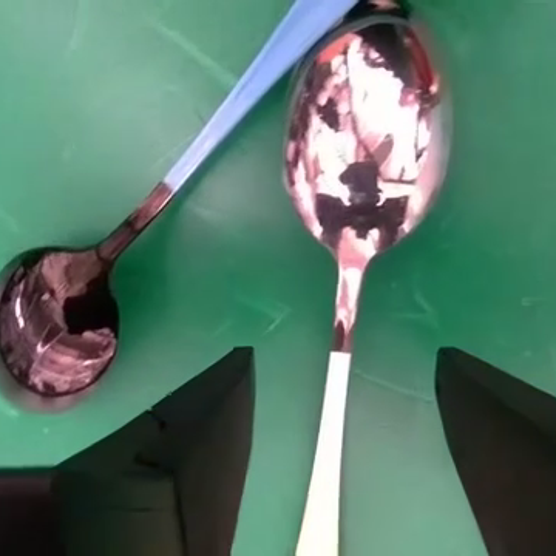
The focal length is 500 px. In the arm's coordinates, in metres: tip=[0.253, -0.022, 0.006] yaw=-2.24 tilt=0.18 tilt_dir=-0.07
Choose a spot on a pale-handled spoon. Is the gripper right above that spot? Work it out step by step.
Pale-handled spoon: pixel (365, 132)
Going straight down, the gripper lands at: (346, 362)
Gap right in the image ≈ 0.003 m
Gap up in the image ≈ 0.049 m
Image right, in the arm's axes = (cos(yaw), sin(yaw)) = (cos(-2.24), sin(-2.24)) = (-0.620, -0.784)
Image up, in the arm's axes = (-sin(yaw), cos(yaw)) = (0.784, -0.620)
Move = gap right × image right + gap up × image up = 0.003 × (-0.620, -0.784) + 0.049 × (0.784, -0.620) = (0.037, -0.033) m
Target = tip + move = (0.253, -0.022) + (0.037, -0.033) = (0.290, -0.055) m
Length of the move = √(0.037² + (-0.033)²) = 0.050 m
Lined up (within 0.02 m)? 0.050 ≥ 0.02, so no
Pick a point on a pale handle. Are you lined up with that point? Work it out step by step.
Pale handle: pixel (323, 448)
Going straight down, the gripper lands at: (346, 362)
Gap right in the image ≈ -0.006 m
Gap up in the image ≈ -0.024 m
Image right, in the arm's axes = (cos(yaw), sin(yaw)) = (cos(-2.24), sin(-2.24)) = (-0.620, -0.784)
Image up, in the arm's axes = (-sin(yaw), cos(yaw)) = (0.784, -0.620)
Move = gap right × image right + gap up × image up = -0.006 × (-0.620, -0.784) + (-0.024) × (0.784, -0.620) = (-0.015, 0.020) m
Target = tip + move = (0.253, -0.022) + (-0.015, 0.020) = (0.238, -0.002) m
Length of the move = √((-0.015)² + 0.020²) = 0.025 m
Lined up (within 0.02 m)? 0.025 ≥ 0.02, so no
